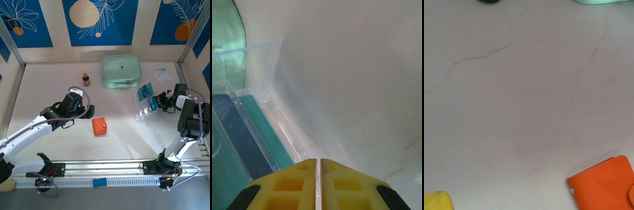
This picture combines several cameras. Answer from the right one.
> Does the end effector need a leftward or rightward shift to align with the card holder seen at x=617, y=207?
Right.
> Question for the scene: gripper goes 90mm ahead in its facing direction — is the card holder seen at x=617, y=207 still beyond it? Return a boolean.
True
